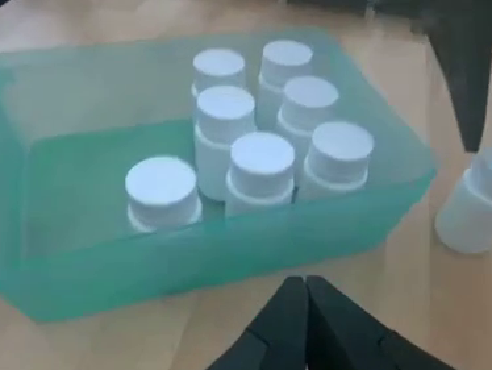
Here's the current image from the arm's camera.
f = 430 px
Which is the smaller physical object here, the teal basket at (82, 109) or the round white cap at (286, 54)?

The round white cap

Does the teal basket at (82, 109) appear to the left or to the right of the round white cap at (286, 54) in the frame?

Left

For moving the bottle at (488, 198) to the teal basket at (82, 109), state the direction in the image: up or down.

Up

The round white cap at (286, 54) is the destination. Which way should the bottle be pushed: left or right?

Left

To get the round white cap at (286, 54) onto the bottle, is the required image direction down or up?

Down

